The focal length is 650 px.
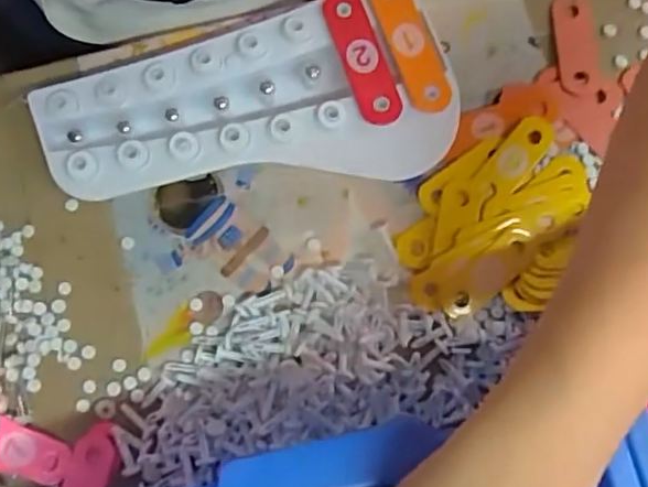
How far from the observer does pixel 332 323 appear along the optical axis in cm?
36.4

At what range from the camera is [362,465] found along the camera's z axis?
272mm

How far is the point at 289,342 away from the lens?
361 mm

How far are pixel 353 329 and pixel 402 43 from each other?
0.16 metres

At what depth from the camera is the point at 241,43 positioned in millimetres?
358

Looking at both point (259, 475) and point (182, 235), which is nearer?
point (259, 475)

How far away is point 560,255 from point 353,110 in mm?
146

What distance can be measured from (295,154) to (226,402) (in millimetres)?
140

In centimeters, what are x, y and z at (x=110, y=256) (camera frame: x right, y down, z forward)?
(-12.4, 0.7, 36.8)

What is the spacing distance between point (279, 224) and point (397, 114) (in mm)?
92

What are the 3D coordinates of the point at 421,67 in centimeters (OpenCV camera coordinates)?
(5.4, -9.8, 36.4)

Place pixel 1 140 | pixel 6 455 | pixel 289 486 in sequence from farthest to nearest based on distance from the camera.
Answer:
pixel 1 140
pixel 6 455
pixel 289 486

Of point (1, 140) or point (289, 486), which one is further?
point (1, 140)

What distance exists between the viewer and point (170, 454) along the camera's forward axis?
0.35 metres

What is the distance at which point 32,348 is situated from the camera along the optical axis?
1.169 feet

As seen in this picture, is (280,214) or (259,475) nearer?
(259,475)

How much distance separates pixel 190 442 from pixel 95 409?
0.196ft

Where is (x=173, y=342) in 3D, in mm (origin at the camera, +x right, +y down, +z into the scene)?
(-86, 56, 365)

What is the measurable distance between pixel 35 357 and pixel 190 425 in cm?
9.8

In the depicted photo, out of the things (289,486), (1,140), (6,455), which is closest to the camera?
(289,486)

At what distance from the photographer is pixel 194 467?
13.43 inches

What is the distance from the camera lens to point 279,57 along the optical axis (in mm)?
363

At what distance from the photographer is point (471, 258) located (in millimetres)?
382
